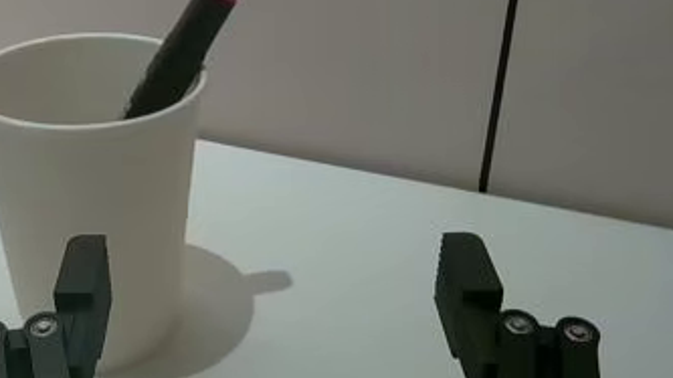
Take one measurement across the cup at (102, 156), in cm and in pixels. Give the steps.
Physical span ~ 13.0 cm
Endpoints: (70, 35), (154, 349)
Span in pixels = sqrt((154 - 70)**2 + (349 - 35)**2) = 325 px
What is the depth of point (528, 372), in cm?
14.1
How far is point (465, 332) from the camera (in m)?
0.15
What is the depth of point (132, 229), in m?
0.28
